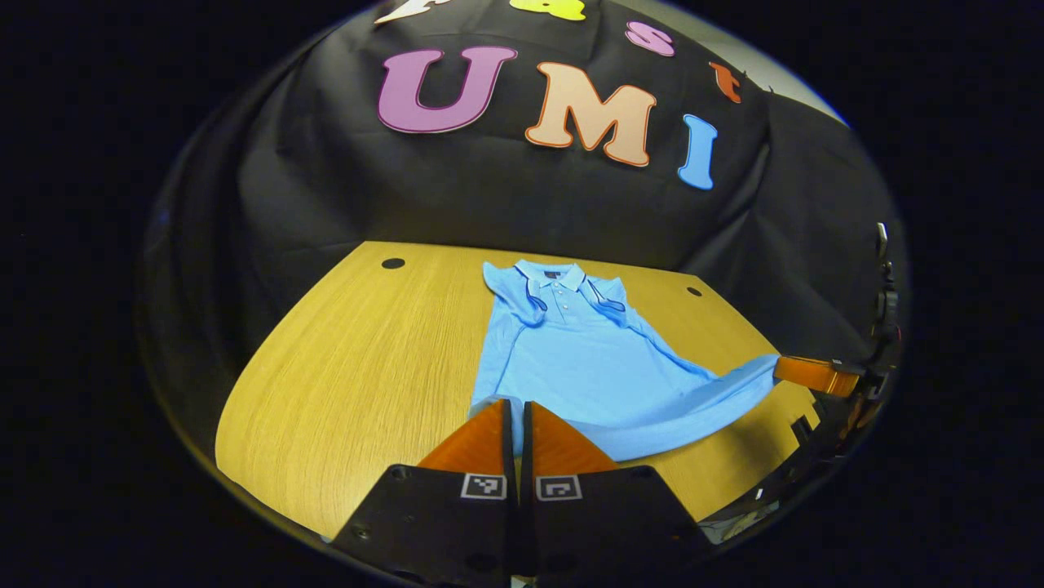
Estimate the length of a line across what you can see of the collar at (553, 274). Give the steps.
Real span ≈ 14.5 cm
Edges: (518, 270), (584, 278)
Span in the image = √((584 - 518)² + (278 - 270)²) = 66 px
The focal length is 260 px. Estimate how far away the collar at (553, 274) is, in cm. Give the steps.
Depth = focal length × real span / span in the image = 260 × 14.5 / 66 = 57.1 cm
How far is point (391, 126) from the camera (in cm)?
39.7
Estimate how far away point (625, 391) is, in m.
0.303
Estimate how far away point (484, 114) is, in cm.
42.1
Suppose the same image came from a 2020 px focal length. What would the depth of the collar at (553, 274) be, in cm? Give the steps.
Depth = focal length × real span / span in the image = 2020 × 14.5 / 66 = 443.8 cm
